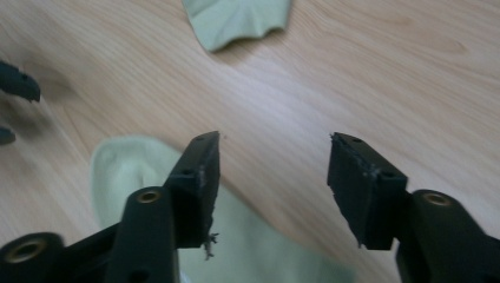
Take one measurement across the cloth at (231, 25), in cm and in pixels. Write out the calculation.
Real size ≈ 7.7 cm
Endpoints: (192, 25), (284, 25)
Apparent size = 284 − 192 = 92 px
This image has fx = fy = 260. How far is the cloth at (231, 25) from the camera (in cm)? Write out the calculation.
Distance = focal length × real size / apparent size = 260 × 7.7 / 92 = 21.8 cm
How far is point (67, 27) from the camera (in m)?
0.232
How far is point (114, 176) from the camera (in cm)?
16.9
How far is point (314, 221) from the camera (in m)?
0.154
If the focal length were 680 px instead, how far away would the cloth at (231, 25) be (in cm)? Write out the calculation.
Distance = focal length × real size / apparent size = 680 × 7.7 / 92 = 56.9 cm
